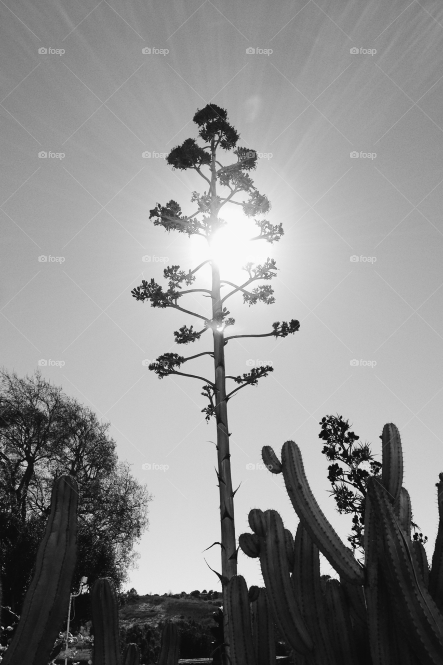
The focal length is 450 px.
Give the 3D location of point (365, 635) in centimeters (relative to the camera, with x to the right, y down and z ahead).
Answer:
(118, 248, 367)

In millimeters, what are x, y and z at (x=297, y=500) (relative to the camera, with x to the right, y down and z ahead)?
(665, 1464, 3904)

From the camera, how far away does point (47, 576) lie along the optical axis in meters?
2.41

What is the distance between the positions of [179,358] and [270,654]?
618 cm

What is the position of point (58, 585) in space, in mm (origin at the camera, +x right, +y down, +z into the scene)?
(-882, 1370, 2424)

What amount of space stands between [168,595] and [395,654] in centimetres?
3855

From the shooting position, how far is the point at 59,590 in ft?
7.93

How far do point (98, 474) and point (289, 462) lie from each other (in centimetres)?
1791

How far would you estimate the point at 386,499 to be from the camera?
3.04 m

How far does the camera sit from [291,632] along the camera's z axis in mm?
3617

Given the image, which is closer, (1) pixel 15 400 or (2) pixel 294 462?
(2) pixel 294 462

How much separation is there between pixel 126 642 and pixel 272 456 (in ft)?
54.8

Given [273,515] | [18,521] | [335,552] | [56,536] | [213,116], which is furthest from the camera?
[18,521]

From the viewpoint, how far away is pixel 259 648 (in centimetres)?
408

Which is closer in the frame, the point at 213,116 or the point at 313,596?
the point at 313,596

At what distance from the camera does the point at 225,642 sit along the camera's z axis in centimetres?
584

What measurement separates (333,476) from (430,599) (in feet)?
23.6

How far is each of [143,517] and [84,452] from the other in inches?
156

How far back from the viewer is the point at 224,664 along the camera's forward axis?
618cm

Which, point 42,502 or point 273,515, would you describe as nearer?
point 273,515

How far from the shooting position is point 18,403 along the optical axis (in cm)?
1962

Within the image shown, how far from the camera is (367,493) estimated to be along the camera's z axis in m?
3.27

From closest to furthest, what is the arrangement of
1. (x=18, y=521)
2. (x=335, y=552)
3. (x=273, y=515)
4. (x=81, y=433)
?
(x=335, y=552) → (x=273, y=515) → (x=18, y=521) → (x=81, y=433)
